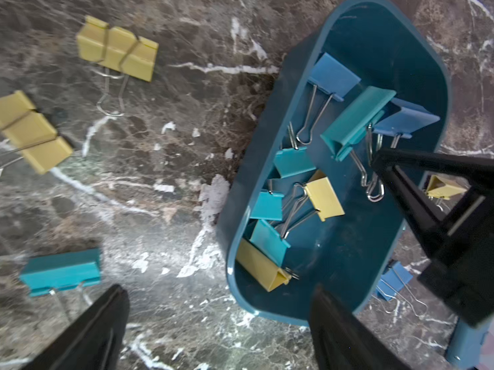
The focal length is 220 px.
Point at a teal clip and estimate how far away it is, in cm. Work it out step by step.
Position in the image: (62, 271)
Endpoints: (57, 254), (64, 290)
Apparent size = √((64 - 57)² + (290 - 254)²) = 37 px
Real size ≈ 2.8 cm
Depth = focal length × real size / apparent size = 220 × 2.8 / 37 = 16.6 cm
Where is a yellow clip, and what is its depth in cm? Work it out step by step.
Position in the image: (318, 188)
Endpoints: (312, 176), (332, 216)
Apparent size = √((332 - 312)² + (216 - 176)²) = 45 px
Real size ≈ 4.6 cm
Depth = focal length × real size / apparent size = 220 × 4.6 / 45 = 22.5 cm
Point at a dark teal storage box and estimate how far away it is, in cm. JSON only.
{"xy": [340, 252], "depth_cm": 23.5}
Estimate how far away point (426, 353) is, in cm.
39.4
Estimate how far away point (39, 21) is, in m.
0.154
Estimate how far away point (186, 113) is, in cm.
19.5
